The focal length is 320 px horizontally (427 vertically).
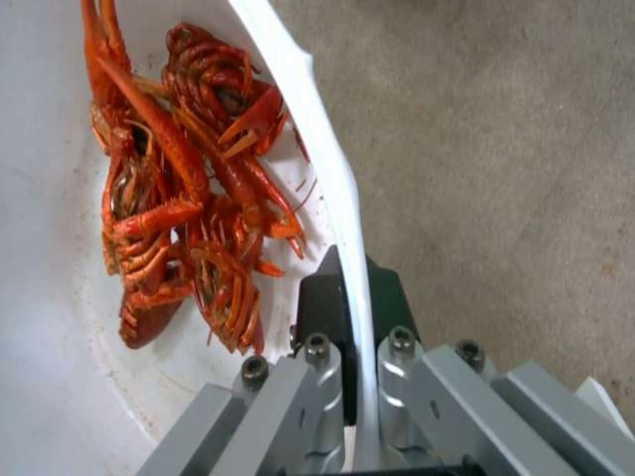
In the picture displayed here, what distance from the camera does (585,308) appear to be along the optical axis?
1.969 ft

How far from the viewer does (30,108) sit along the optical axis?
160mm

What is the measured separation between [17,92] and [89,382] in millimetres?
119

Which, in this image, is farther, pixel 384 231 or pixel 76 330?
pixel 384 231

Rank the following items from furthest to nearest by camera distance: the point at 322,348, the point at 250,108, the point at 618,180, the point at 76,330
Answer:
1. the point at 618,180
2. the point at 76,330
3. the point at 250,108
4. the point at 322,348

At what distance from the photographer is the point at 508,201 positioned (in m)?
0.630

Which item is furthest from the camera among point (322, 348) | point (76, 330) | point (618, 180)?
point (618, 180)

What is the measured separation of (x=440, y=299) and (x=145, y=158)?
0.649 m

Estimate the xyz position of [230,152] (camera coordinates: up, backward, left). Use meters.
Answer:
(0.027, -0.134, 0.036)

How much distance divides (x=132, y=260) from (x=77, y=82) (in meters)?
0.084

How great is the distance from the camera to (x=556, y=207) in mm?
605

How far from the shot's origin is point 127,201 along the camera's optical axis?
13.7 cm

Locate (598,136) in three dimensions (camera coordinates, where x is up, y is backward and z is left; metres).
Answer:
(0.139, -0.580, -0.514)

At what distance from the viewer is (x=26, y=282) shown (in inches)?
6.88

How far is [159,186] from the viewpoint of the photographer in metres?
0.136

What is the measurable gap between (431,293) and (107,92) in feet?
2.158

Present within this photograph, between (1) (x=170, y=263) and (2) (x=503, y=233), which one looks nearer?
(1) (x=170, y=263)

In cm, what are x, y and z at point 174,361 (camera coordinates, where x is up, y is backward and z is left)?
(-5.3, -18.5, 8.2)

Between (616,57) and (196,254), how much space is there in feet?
2.506

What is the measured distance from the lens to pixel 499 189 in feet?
2.084

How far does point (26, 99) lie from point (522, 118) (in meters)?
0.720

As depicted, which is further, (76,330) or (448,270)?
(448,270)

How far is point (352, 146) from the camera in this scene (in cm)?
72.9
